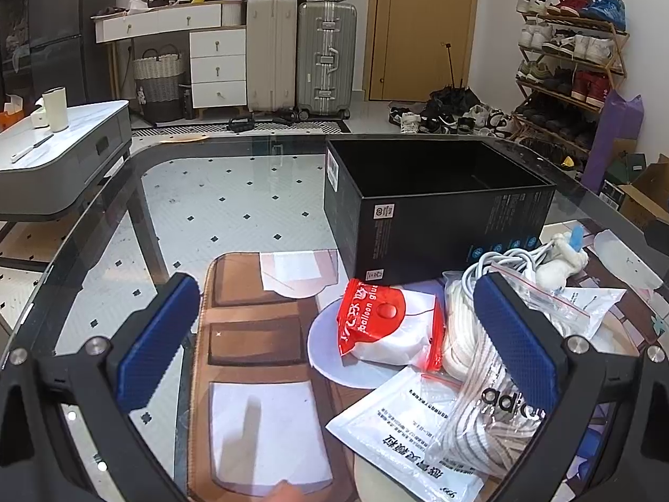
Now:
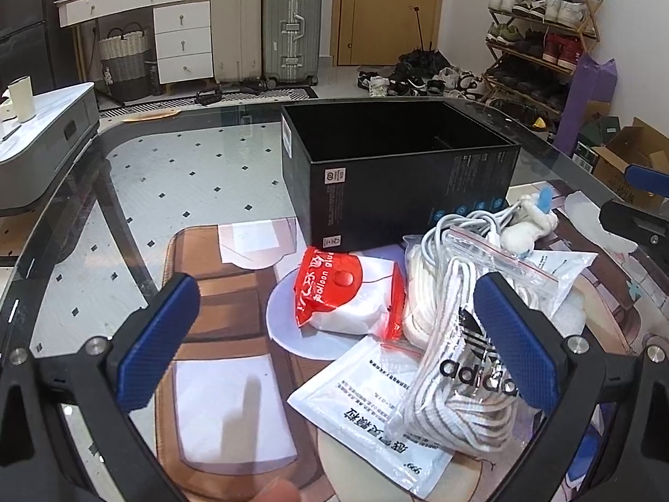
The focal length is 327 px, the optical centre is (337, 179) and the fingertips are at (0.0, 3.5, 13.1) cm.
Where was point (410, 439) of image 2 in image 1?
[446, 465]
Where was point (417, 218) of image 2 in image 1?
[456, 254]
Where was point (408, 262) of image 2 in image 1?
[448, 297]
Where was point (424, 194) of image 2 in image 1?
[464, 232]
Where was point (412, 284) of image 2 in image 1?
[452, 318]
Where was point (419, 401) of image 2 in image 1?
[461, 427]
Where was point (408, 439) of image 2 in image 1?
[443, 465]
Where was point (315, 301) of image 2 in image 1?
[359, 332]
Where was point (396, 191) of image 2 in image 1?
[439, 228]
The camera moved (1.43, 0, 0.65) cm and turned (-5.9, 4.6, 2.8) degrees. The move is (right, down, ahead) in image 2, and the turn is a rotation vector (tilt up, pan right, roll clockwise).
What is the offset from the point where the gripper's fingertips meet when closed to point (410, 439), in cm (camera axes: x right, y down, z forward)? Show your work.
In image 1: (446, 465)
Lens distortion: too large to triangulate
Estimated depth: about 11.4 cm
Right of the camera: about 3.4 cm
Down from the camera: about 12.1 cm
Offset = (right, down, depth) - fingertips = (3.4, 12.1, 11.4) - (0.0, 3.5, 13.1) = (3.4, 8.6, -1.7) cm
Would the fingertips close on that exact spot? no
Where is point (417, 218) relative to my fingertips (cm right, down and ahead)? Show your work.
In image 1: (456, 254)
Lens distortion: too large to triangulate
Estimated depth: about 23.3 cm
Right of the camera = (x - centre x) * depth / focal length = (417 - 337) * 23.3 / 327 = 5.7 cm
Down from the camera = (y - centre y) * depth / focal length = (218 - 179) * 23.3 / 327 = 2.8 cm
Offset = (right, down, depth) - fingertips = (5.7, 2.8, 23.3) - (0.0, 3.5, 13.1) = (5.7, -0.7, 10.2) cm
Would the fingertips close on that exact spot? no
